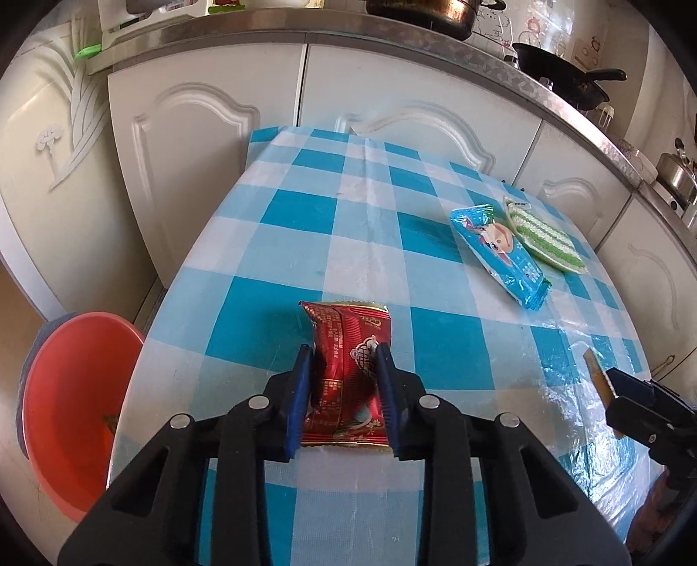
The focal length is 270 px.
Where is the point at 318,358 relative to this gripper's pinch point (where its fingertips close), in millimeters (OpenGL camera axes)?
(-11, 2, 17)

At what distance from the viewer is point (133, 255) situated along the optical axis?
0.60 m

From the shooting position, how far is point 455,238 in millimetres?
236

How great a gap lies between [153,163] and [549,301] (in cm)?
66.9

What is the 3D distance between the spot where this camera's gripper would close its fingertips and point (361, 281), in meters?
0.06

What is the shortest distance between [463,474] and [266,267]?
0.512ft

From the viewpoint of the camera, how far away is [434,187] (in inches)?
11.98

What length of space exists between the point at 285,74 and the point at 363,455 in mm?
449

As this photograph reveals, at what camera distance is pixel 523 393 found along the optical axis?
14.0cm

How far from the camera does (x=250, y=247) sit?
7.00 inches

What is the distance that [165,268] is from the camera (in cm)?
62.5

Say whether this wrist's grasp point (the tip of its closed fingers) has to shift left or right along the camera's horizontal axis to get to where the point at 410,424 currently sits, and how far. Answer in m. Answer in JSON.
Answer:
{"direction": "right", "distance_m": 0.020}

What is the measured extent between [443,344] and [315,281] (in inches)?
3.55

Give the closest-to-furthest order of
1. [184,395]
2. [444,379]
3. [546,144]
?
[184,395] < [444,379] < [546,144]

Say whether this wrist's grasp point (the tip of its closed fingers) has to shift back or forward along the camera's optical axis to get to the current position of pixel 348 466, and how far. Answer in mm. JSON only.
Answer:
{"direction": "back", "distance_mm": 29}

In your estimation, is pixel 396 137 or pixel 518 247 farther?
pixel 396 137

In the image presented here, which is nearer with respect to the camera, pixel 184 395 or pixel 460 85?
pixel 184 395

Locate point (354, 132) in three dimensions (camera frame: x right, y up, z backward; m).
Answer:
(0.016, 0.244, -0.380)

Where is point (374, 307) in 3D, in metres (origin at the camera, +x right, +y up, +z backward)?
(0.015, -0.011, -0.133)

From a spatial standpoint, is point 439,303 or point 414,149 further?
point 414,149

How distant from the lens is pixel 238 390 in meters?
0.12

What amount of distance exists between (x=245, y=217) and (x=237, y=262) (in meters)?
0.05

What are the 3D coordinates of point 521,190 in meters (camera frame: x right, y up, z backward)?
(0.355, 0.187, -0.425)

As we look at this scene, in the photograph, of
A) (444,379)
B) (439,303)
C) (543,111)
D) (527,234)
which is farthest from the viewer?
(543,111)

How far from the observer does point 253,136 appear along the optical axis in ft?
1.16

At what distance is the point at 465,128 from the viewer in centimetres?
35.4

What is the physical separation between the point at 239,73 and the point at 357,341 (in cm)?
42.5
